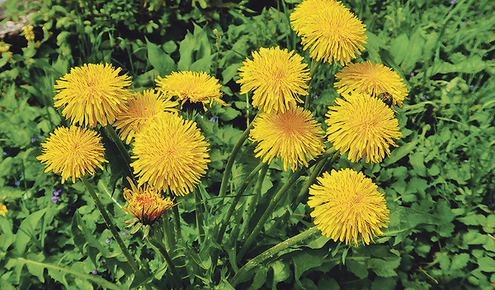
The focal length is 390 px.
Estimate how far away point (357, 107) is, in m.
0.19
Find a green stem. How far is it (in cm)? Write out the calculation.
Position in the image: (274, 205)
Edges: (237, 258), (332, 147)
Size in pixels = sqrt((332 - 237)**2 + (258 - 147)**2) = 146 px
True size ~ 8.3 cm
Distance from the camera = focal length * true size / size in pixels = 390 * 8.3 / 146 = 22.2 cm
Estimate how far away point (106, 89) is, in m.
0.19
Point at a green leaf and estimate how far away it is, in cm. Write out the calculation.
Position in the image: (407, 221)
Edges: (382, 229), (440, 219)
Size in pixels = sqrt((440 - 382)**2 + (229 - 219)**2) = 59 px
True size ~ 3.7 cm
Distance from the camera = focal length * true size / size in pixels = 390 * 3.7 / 59 = 24.5 cm
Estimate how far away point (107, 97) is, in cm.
18.7
